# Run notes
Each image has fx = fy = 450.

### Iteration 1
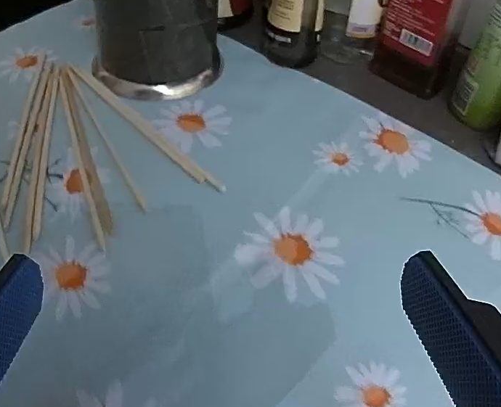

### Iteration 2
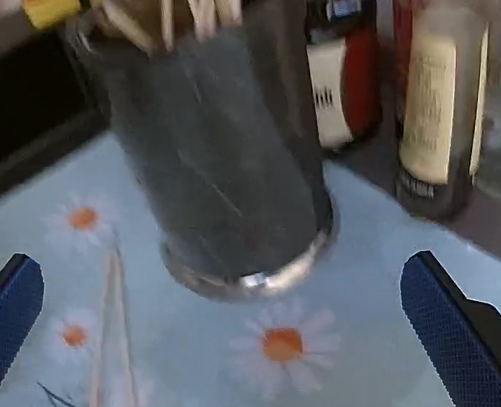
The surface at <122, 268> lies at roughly 295 mm from the camera.
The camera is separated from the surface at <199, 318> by 259 mm.
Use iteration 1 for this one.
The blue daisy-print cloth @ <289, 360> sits 228 mm from the camera.
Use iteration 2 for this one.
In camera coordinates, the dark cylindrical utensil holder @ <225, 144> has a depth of 185 mm.
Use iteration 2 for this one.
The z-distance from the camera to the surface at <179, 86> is 162 mm.
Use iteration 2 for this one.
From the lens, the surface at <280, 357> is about 234 mm away.
